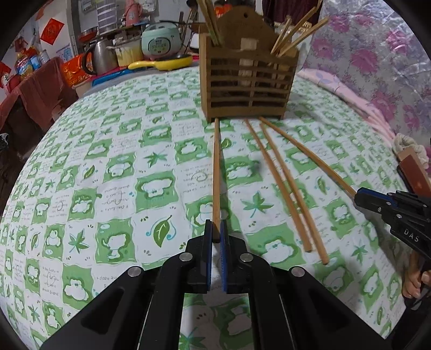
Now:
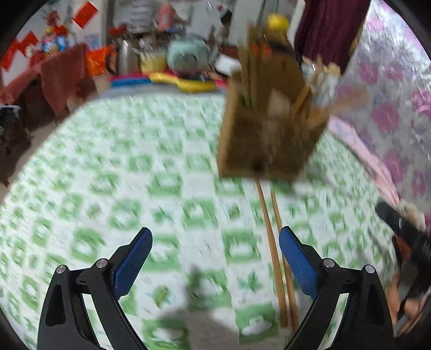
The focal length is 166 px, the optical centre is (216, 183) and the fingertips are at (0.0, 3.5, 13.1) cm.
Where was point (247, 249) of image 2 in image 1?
[246, 171]
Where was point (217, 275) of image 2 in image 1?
[219, 199]
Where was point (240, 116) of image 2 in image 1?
[213, 57]
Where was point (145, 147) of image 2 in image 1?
[132, 114]
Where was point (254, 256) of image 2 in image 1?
[255, 177]
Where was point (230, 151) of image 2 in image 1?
[211, 91]
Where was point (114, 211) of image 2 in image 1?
[109, 167]
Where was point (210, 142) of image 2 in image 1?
[194, 98]
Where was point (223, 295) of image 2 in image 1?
[229, 219]
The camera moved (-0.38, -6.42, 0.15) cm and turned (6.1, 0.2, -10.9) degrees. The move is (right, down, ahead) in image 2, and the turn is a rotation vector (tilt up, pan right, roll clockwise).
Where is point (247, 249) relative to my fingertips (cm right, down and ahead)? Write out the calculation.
In image 1: (246, 171)
Lens distortion: too large to triangulate
Estimated depth ≈ 18.2 cm
Right of the camera ≈ 3.7 cm
Down from the camera ≈ 7.7 cm
Offset = (right, down, depth) - fingertips = (3.7, 7.7, 18.2) - (0.0, 3.5, 13.1) = (3.7, 4.2, 5.1) cm
If I closed now, would that point be between the fingertips? no
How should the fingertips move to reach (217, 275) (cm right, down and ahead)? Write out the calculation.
In image 1: (219, 199)
Lens distortion: too large to triangulate
Estimated depth ≈ 15.6 cm
Right of the camera ≈ 0.2 cm
Down from the camera ≈ 9.6 cm
Offset = (right, down, depth) - fingertips = (0.2, 9.6, 15.6) - (0.0, 3.5, 13.1) = (0.2, 6.1, 2.5) cm
If I closed now, would that point be between the fingertips? no
